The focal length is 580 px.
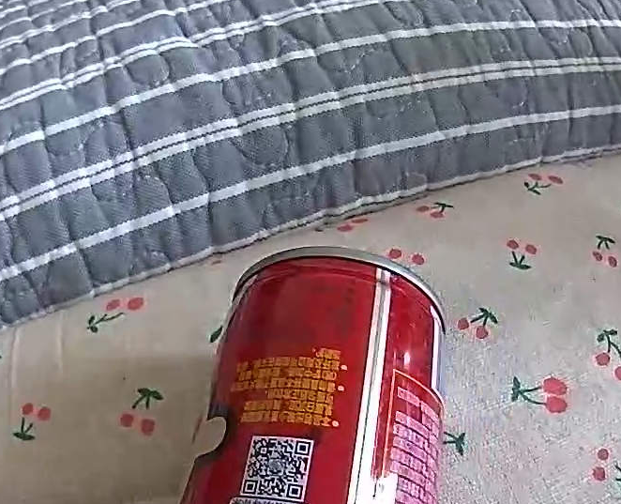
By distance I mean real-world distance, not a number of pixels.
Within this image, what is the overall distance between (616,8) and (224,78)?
0.19m

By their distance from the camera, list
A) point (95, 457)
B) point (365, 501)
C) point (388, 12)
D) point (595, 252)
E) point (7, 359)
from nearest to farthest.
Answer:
point (365, 501) → point (95, 457) → point (7, 359) → point (595, 252) → point (388, 12)

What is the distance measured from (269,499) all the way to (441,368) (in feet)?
0.15

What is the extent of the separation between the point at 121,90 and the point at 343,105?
7.5 cm

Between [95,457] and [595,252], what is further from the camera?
[595,252]

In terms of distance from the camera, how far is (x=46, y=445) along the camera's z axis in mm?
135

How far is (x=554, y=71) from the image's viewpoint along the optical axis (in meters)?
0.21

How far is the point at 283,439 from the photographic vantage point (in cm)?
9.1

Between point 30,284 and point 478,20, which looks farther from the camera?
point 478,20

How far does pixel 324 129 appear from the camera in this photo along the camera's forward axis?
0.636 feet

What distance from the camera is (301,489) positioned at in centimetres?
8.5

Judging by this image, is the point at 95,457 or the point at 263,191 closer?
the point at 95,457

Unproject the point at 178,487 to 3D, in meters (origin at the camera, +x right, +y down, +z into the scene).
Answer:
(-0.032, 0.056, 0.129)

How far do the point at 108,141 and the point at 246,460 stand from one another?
0.418ft

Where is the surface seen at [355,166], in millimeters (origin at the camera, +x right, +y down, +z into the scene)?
(15, -30, 197)

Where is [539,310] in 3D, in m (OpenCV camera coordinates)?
(0.070, 0.015, 0.165)

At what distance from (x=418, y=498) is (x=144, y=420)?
3.12 inches

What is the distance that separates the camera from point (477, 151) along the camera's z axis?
0.681 feet

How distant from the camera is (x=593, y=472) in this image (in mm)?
130

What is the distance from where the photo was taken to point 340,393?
96 millimetres

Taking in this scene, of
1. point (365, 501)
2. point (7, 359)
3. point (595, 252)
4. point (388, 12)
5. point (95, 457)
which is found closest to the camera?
point (365, 501)

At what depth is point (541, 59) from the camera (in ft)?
0.70

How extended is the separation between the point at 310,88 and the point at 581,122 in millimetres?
114
